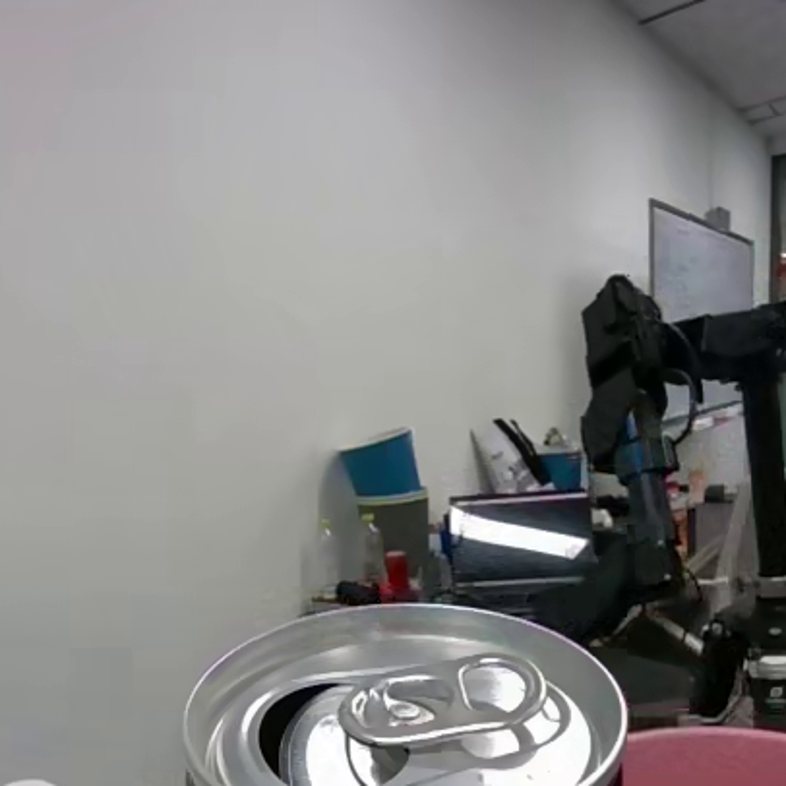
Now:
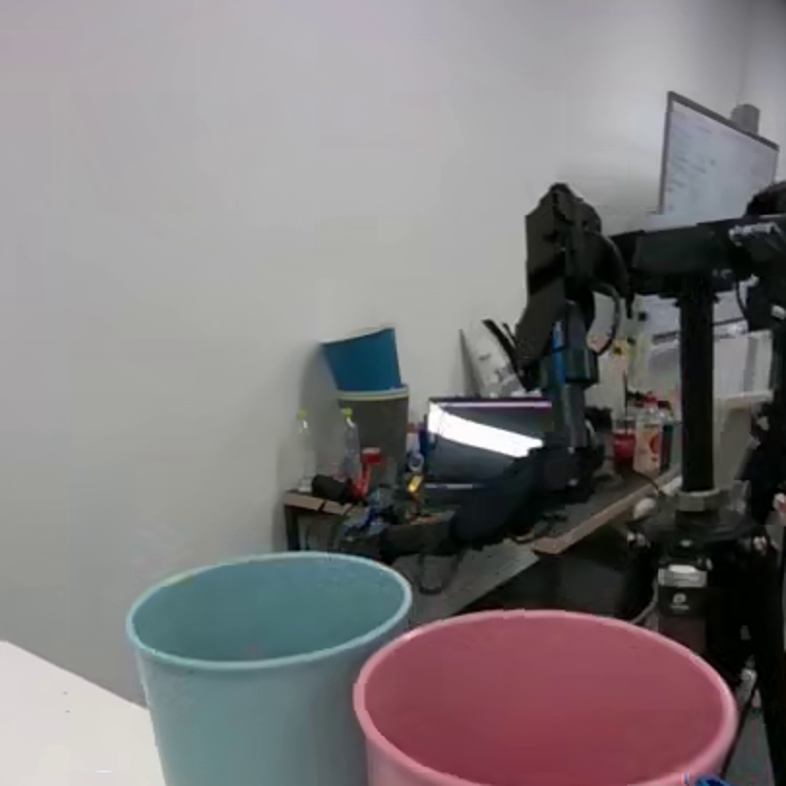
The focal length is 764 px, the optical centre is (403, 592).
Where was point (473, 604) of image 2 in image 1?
hidden
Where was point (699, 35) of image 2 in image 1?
[668, 150]
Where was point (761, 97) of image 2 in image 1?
[729, 201]
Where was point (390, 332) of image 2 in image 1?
[407, 435]
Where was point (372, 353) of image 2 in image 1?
[390, 457]
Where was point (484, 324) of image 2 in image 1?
[495, 423]
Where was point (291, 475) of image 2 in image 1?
[314, 583]
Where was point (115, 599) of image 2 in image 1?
[143, 722]
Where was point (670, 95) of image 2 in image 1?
[651, 202]
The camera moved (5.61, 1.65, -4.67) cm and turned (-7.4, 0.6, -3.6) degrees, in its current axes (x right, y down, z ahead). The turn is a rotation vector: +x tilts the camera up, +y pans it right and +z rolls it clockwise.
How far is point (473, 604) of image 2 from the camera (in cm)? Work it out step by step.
Same point in image 1: hidden, so can't triangulate
Estimated depth ~ 294.9 cm
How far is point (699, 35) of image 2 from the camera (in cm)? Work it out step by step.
Same point in image 1: (668, 150)
Lens distortion: too large to triangulate
Estimated depth ~ 359.4 cm
